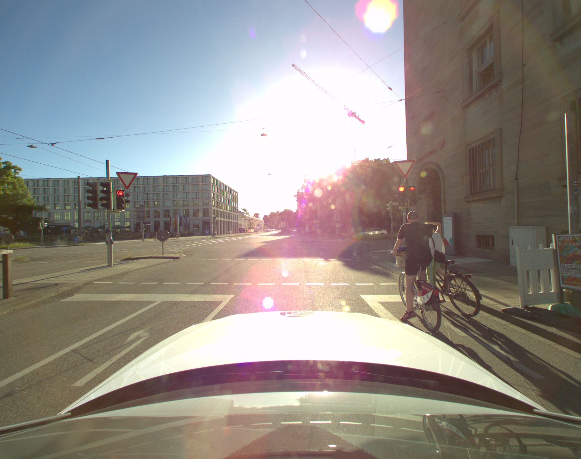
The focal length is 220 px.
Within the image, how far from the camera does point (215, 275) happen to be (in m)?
7.48

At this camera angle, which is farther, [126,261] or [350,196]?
[350,196]

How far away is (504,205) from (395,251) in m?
6.69

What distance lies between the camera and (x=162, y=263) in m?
10.1

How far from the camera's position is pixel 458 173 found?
9.97m

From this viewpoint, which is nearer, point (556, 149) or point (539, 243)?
point (539, 243)

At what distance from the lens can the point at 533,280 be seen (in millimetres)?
3639

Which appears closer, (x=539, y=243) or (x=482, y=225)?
(x=539, y=243)

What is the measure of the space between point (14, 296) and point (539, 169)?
14.3 metres

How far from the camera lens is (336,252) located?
14684 mm

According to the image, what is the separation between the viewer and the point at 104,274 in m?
7.57

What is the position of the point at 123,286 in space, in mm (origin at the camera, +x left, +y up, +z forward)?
(4744, -1611, 6029)

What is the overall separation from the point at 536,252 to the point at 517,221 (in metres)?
4.97

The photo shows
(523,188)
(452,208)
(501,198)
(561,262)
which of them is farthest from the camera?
(452,208)

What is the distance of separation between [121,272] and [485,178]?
14.6m

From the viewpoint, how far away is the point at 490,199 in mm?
8345

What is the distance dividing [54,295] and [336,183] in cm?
4263

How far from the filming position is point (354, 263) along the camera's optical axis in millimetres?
10103

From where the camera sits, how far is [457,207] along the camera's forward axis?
10.1 meters

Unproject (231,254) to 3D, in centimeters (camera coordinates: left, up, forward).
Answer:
(391, -163, 1353)

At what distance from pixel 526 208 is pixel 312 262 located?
7793 millimetres

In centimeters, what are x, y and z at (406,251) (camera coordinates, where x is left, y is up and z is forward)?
(-189, -38, 368)

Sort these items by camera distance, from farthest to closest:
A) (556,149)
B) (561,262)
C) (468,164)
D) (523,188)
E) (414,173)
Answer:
(414,173), (468,164), (523,188), (556,149), (561,262)
